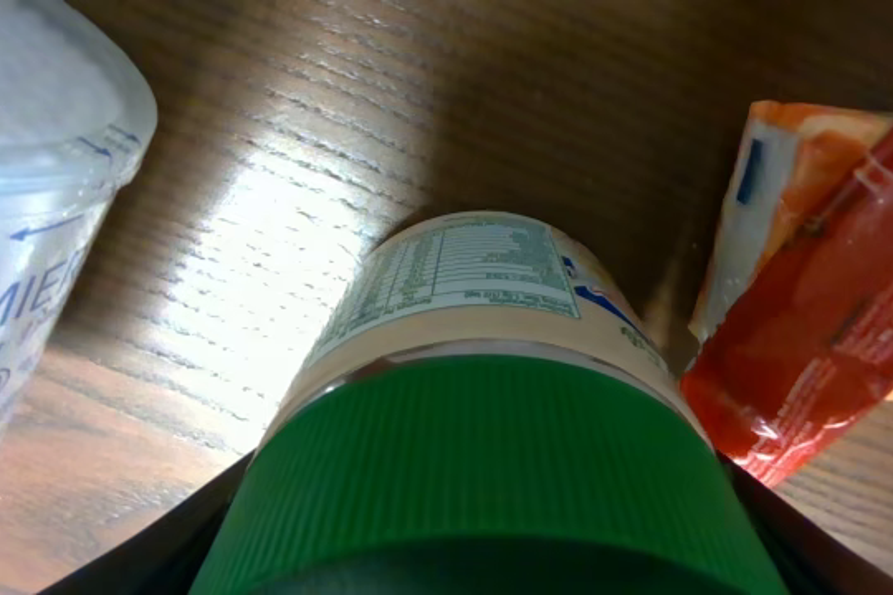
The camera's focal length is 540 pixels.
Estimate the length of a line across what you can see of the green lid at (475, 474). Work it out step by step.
True span ≈ 5.9 cm
Edge pixels: (246, 475), (723, 474)
Apparent span = √((723 − 246)² + (475 − 474)²) = 477 px
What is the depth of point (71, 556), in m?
0.156
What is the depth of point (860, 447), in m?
0.143
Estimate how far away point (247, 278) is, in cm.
12.1
